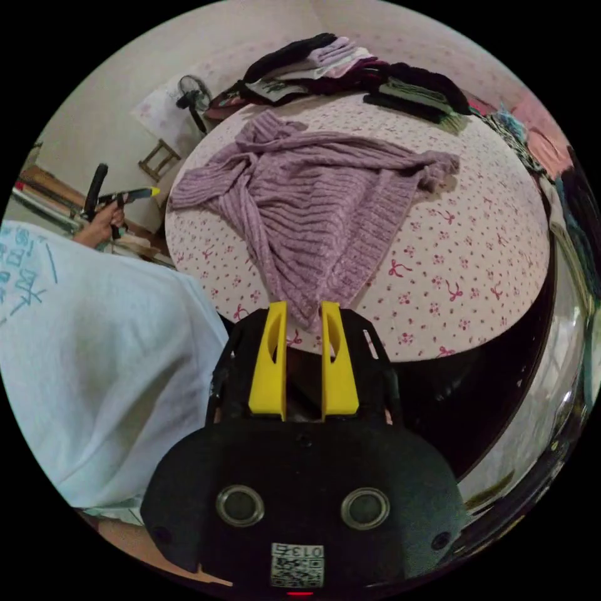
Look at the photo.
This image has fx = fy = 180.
<question>How far back is pixel x=262, y=211 relative to pixel x=354, y=209, as seen by the camera?</question>
<answer>About 4.7 cm.</answer>
<question>How far back is pixel x=159, y=215 relative to pixel x=282, y=249, as seen by the camera?</question>
<answer>About 120.0 cm.</answer>
<question>How far back is pixel x=221, y=272 relative to pixel x=325, y=248, as seen by the camera?</question>
<answer>About 5.1 cm.</answer>
